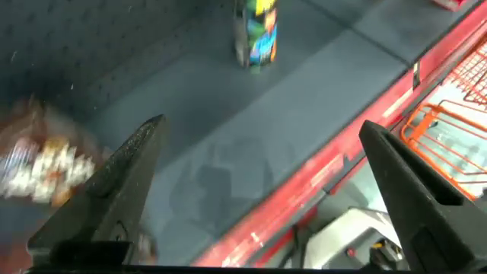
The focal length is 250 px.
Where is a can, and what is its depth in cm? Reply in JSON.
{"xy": [256, 11], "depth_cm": 31.2}
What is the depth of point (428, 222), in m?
0.08
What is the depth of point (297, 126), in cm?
37.2
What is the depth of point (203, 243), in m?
0.31
